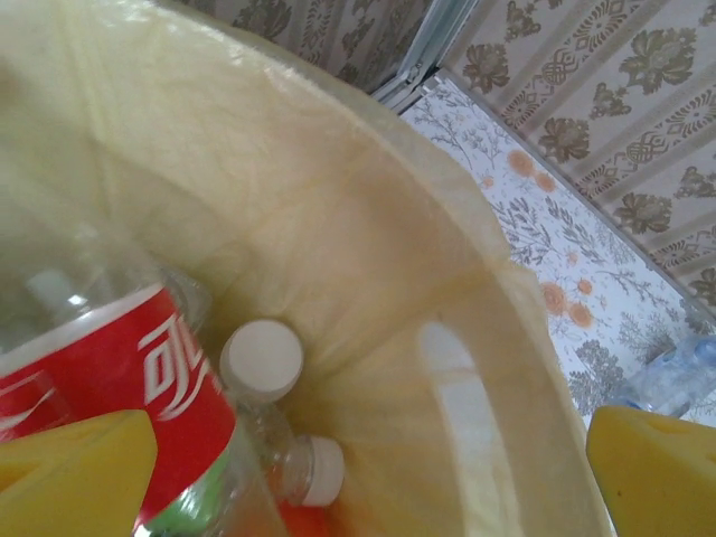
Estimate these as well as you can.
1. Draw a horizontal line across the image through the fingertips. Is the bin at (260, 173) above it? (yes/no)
yes
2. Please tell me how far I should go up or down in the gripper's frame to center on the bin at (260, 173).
up: 3.7 centimeters
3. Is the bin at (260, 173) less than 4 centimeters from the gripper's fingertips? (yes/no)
no
